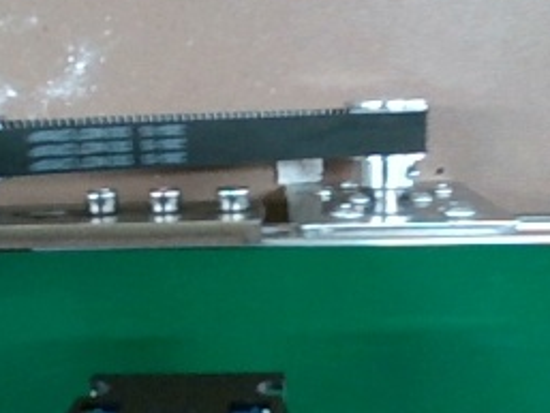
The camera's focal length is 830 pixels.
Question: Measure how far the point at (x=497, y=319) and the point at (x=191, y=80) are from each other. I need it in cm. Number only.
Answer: 11.0

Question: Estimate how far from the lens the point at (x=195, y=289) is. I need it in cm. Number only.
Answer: 18.0

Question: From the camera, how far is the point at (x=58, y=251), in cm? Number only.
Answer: 17.9

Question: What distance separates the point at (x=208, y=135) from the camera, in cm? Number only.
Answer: 19.2

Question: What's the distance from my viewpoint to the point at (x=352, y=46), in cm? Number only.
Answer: 23.9

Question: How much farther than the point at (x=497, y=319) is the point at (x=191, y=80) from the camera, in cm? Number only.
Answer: 5.8

